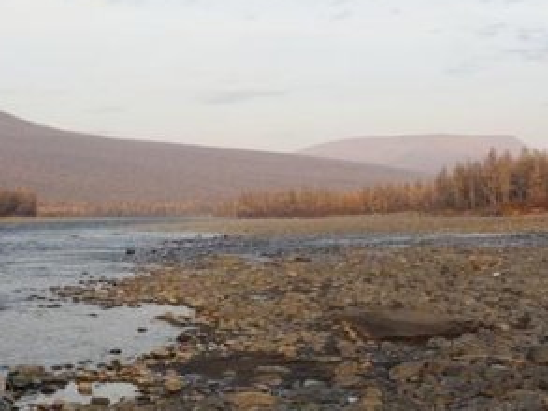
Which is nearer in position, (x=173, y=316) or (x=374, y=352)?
(x=374, y=352)

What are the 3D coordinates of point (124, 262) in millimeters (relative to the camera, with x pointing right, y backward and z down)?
(-8798, -53517, 3358)

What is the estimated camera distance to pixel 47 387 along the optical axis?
58.6 ft

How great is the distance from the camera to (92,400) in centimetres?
1625

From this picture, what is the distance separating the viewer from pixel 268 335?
23.5 m

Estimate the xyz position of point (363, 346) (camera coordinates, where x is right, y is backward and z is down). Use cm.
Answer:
(206, -2185, 331)

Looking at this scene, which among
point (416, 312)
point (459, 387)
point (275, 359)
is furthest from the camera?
point (416, 312)

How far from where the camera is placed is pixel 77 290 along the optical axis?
118ft

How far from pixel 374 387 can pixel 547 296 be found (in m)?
14.5

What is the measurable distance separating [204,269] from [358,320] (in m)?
19.6

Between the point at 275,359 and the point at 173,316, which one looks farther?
the point at 173,316

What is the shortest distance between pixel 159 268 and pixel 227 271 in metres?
6.27

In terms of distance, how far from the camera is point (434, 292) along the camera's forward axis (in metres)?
31.2

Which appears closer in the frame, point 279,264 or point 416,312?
point 416,312

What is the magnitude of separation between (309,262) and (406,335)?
23.1 meters

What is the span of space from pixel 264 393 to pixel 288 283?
19.2m

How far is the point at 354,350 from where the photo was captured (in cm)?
2128

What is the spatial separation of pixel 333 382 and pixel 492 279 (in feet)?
61.9

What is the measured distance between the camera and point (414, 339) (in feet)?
75.2

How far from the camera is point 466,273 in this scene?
37.9 meters

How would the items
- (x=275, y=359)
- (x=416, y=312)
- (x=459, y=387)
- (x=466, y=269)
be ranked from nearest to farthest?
(x=459, y=387), (x=275, y=359), (x=416, y=312), (x=466, y=269)

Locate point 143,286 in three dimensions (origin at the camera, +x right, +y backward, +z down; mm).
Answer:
(-5282, -36738, 3282)

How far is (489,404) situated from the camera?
1573 centimetres
